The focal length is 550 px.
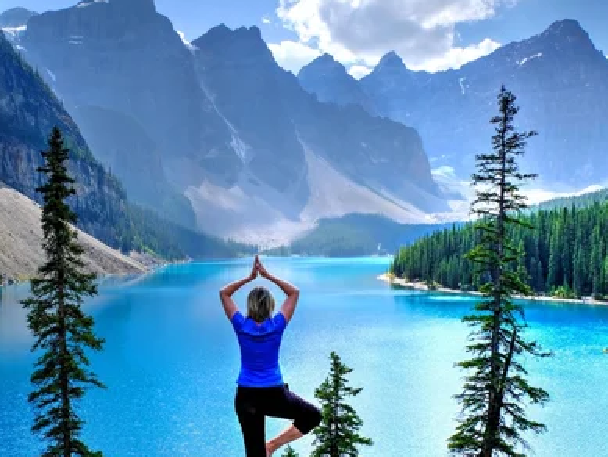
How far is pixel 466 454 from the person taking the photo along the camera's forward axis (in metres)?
23.0

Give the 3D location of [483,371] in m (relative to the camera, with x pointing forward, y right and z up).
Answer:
(23.02, 7.32, -5.90)

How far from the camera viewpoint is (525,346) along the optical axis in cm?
2194

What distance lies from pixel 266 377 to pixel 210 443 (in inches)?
1365

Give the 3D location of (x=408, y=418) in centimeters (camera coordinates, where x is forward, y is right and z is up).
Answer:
(4461, 835, -1535)

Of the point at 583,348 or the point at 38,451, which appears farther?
the point at 583,348

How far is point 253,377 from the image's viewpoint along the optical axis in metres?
7.99

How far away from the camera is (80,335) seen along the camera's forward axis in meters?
19.5

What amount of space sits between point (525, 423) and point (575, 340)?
220 ft

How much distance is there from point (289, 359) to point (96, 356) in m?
26.1

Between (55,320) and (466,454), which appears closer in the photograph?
(55,320)

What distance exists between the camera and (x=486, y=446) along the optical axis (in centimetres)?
2224

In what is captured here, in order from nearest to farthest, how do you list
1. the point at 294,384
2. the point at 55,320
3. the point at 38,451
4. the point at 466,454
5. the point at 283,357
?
the point at 55,320 < the point at 466,454 < the point at 38,451 < the point at 294,384 < the point at 283,357

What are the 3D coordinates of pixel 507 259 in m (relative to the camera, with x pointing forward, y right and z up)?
(22.04, 7.83, -1.22)

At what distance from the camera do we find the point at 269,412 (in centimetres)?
820

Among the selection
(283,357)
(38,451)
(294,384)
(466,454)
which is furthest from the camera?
(283,357)

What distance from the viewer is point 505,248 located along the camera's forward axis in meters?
22.5

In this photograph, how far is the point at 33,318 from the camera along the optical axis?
18929 millimetres

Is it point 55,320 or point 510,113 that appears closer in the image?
point 55,320

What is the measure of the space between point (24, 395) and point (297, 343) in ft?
118

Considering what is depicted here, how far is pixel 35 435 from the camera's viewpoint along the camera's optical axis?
3979 centimetres

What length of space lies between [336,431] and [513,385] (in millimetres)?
7574

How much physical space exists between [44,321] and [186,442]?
79.1 feet
